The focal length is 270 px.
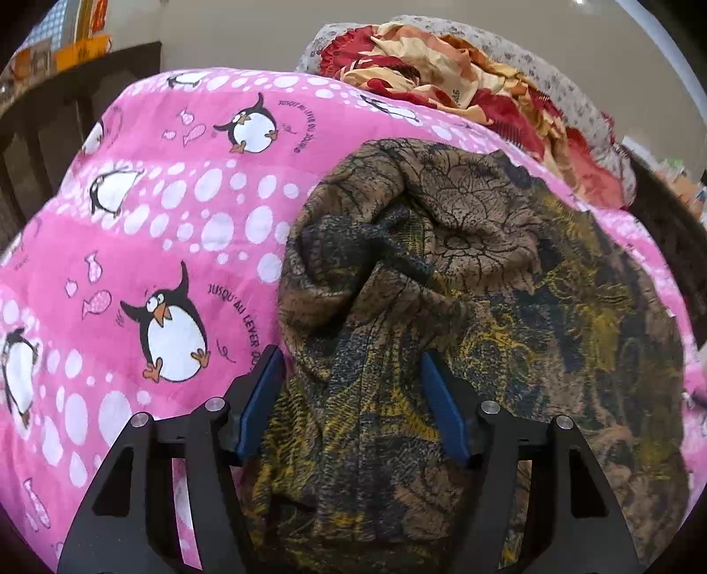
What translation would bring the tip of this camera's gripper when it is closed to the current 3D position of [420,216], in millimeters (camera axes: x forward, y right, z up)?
(4, 37, 72)

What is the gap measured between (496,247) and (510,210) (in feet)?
0.114

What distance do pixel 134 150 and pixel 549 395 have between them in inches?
12.06

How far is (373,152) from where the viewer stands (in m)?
0.131

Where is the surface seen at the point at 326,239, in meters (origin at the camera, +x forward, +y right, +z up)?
(0.102, -0.009, 0.019)

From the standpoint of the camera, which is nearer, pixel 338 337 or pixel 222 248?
pixel 338 337

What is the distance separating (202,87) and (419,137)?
0.574ft

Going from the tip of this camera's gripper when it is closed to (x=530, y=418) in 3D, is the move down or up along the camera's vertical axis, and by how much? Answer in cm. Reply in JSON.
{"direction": "down", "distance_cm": 2.3}

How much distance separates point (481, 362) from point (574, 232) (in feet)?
0.458

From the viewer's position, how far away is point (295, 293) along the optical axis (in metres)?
0.098

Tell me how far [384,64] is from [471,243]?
0.427 m

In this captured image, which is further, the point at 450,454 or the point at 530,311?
the point at 530,311

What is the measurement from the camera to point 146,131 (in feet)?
0.462

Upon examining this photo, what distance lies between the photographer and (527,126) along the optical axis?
45.8 cm

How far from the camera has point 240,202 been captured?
132 mm

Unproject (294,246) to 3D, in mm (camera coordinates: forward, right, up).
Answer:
(105, -22, 17)

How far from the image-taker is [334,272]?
0.329 feet

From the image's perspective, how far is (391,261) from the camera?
0.334ft

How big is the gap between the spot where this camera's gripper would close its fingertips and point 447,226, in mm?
86

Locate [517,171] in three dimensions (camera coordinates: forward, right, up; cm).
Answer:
(16.3, 12.7, 8.9)

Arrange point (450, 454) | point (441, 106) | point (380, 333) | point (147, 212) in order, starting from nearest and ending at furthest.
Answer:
point (450, 454), point (380, 333), point (147, 212), point (441, 106)

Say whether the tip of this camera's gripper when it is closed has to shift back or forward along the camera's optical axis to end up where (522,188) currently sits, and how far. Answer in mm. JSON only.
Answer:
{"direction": "forward", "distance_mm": 26}

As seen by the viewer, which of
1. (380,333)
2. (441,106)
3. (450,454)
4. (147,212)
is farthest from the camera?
(441,106)

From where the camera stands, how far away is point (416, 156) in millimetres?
137

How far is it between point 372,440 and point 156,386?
8.4 cm

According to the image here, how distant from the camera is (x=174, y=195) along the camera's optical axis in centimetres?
12.7

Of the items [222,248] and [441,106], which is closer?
[222,248]
